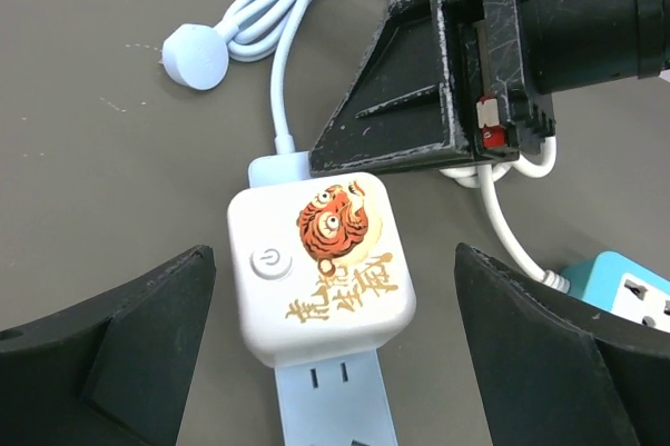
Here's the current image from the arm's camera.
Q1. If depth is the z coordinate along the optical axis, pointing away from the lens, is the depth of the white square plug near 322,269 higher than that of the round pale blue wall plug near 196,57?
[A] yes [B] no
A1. B

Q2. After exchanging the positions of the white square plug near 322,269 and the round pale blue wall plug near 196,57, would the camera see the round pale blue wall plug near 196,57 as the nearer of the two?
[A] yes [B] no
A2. A

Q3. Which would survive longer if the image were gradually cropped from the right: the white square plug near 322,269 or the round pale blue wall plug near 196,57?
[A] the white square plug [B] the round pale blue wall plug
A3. B

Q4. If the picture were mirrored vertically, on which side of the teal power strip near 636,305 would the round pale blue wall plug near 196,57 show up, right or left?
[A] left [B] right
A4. A

